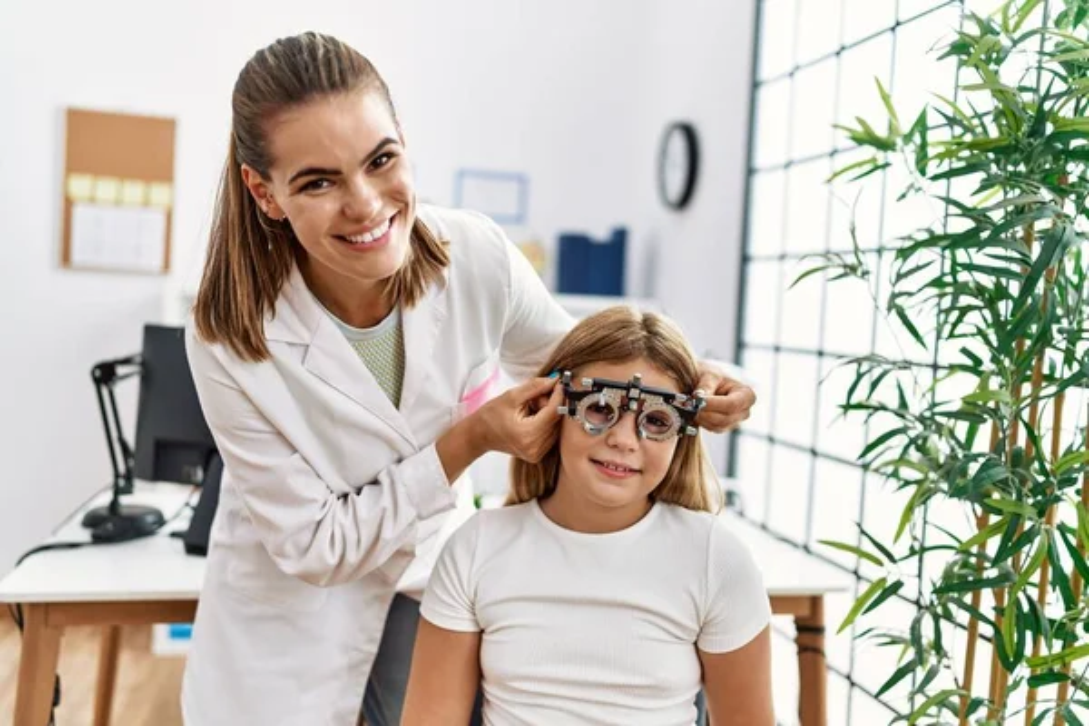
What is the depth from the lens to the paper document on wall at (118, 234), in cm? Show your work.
Opposite edges: (70, 238), (166, 238)
Real span across the view ≈ 37.1 cm
Span in pixels = 166 - 70 = 96 px
Focal length ≈ 980 px
Depth = focal length × real span / span in pixels = 980 × 37.1 / 96 = 378.7 cm
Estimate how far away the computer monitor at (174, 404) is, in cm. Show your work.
Opposite edges: (180, 326), (169, 482)
Real span across the view ≈ 34.4 cm
Span in pixels = √((180 - 169)² + (482 - 326)²) = 156 px
Depth = focal length × real span / span in pixels = 980 × 34.4 / 156 = 216.1 cm
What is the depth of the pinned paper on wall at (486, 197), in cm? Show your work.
Opposite edges: (453, 196), (529, 196)
Real span across the view ≈ 32.2 cm
Span in pixels = 529 - 453 = 76 px
Depth = focal length × real span / span in pixels = 980 × 32.2 / 76 = 415.2 cm
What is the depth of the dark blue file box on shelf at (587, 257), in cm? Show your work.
Opposite edges: (556, 261), (626, 261)
Real span across the view ≈ 28.6 cm
Span in pixels = 626 - 556 = 70 px
Depth = focal length × real span / span in pixels = 980 × 28.6 / 70 = 400.4 cm
